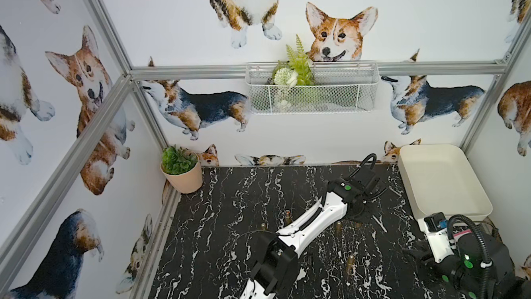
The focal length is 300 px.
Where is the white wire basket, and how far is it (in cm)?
(300, 87), 85.7 cm
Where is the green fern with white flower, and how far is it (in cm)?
(298, 71), 83.2 cm
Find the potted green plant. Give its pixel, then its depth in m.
(181, 165), 1.054 m
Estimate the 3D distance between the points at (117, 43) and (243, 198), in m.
0.61
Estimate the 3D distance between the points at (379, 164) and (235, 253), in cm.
69.9
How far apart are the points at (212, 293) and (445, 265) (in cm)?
66.4
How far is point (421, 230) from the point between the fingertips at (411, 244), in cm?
9.5
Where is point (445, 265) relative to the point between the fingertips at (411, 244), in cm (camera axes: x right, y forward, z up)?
2.4, -11.7, -1.9
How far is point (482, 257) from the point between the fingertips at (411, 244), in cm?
22.0
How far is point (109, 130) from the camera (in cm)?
84.7
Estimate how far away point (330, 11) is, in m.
0.84
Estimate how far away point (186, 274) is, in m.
0.94
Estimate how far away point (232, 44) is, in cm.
90.1
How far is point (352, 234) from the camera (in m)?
1.03
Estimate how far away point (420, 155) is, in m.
1.20
